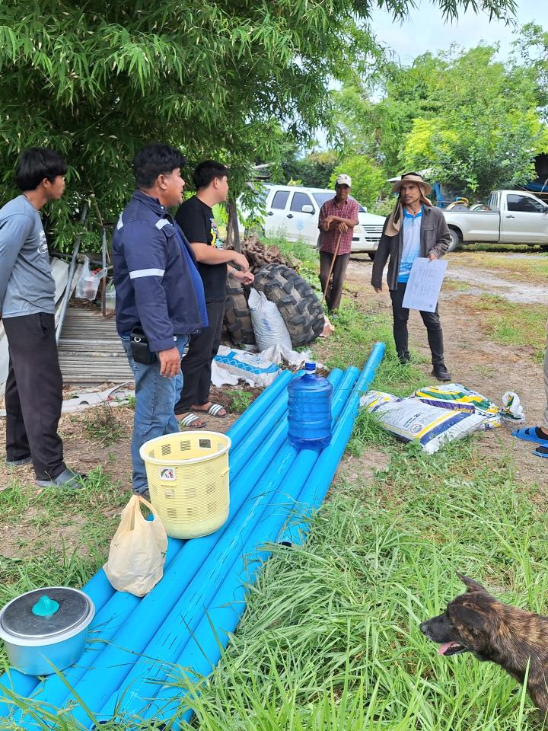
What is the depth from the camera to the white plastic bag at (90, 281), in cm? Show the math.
Edges: (87, 257), (75, 298)
Real size parallel to the image plane ≈ 36.5 cm
Apparent size = √((87 − 75)² + (298 − 257)²) = 43 px
Focal length ≈ 630 px
Distance = focal length × real size / apparent size = 630 × 36.5 / 43 = 534.8 cm
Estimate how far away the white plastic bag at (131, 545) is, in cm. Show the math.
Edges: (148, 501), (120, 591)
Real size parallel to the image plane ≈ 33.8 cm
Apparent size = √((148 − 120)² + (591 − 501)²) = 94 px
Distance = focal length × real size / apparent size = 630 × 33.8 / 94 = 226.5 cm
